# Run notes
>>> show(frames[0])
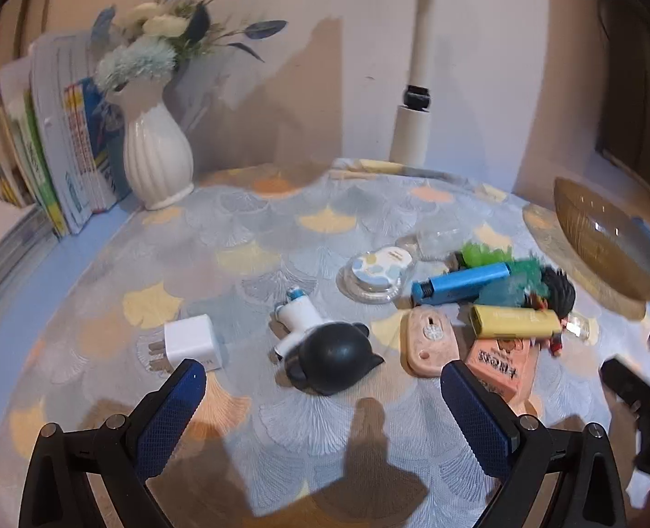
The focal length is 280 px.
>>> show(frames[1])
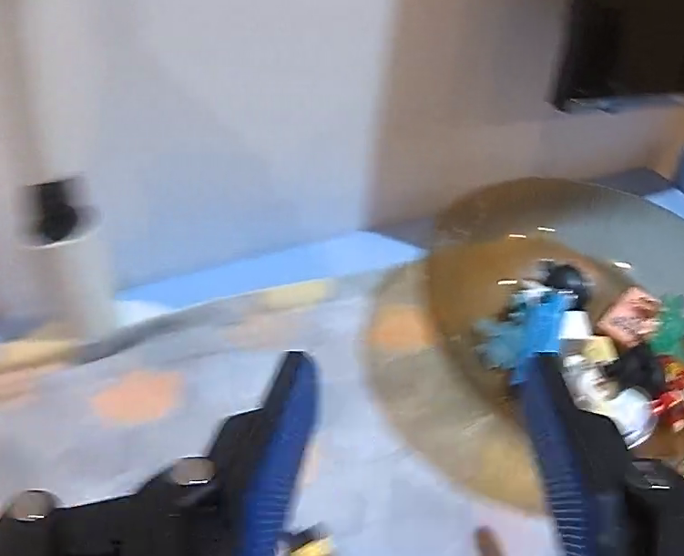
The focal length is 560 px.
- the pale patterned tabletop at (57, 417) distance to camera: 30.5 cm
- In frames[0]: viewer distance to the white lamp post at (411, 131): 30.8 cm
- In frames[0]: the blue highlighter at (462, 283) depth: 17.9 cm
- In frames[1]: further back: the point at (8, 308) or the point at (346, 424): the point at (8, 308)
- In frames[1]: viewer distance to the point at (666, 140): 62.3 cm
